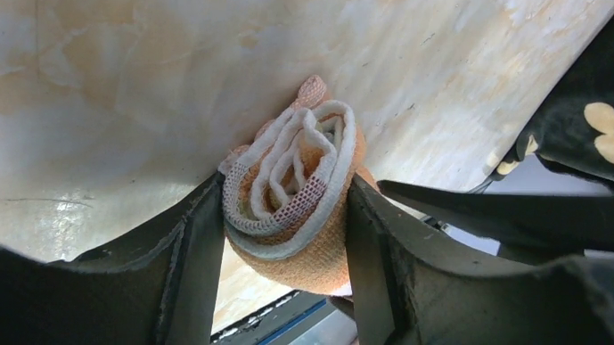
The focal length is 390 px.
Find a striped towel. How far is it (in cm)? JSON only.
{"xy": [290, 171], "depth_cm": 13.1}
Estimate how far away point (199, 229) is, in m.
0.10
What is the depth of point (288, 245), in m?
0.12
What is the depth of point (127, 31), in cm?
8.9
